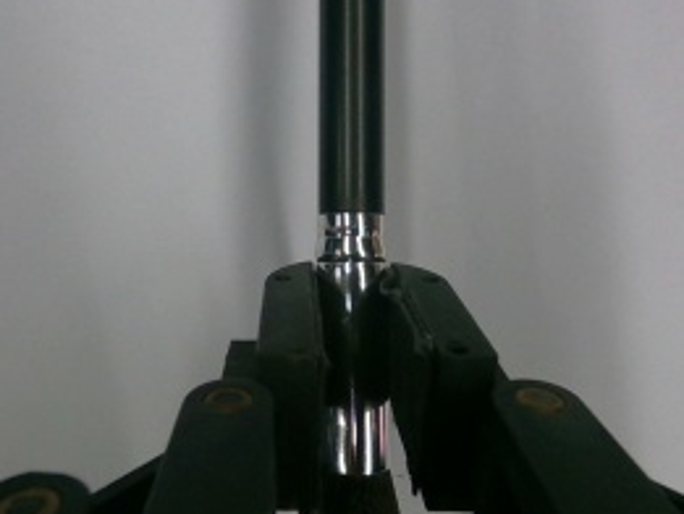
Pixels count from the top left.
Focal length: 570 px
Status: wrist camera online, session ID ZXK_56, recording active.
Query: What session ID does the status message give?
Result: The session ID is ZXK_56.
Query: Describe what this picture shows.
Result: A dark robotic gripper has its fingers on either side of an upright tool with a black handle and a shiny metal collar, against a plain grey background.
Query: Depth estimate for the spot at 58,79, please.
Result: 129 mm
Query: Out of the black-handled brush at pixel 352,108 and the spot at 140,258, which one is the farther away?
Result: The spot at 140,258
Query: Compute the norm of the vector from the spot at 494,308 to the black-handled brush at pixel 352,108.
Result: 81 mm
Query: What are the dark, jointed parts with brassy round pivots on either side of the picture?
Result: Gripper fingers
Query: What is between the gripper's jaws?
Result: A shiny silver metal collar on a black-handled tool
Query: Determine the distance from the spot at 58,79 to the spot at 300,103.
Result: 56 mm
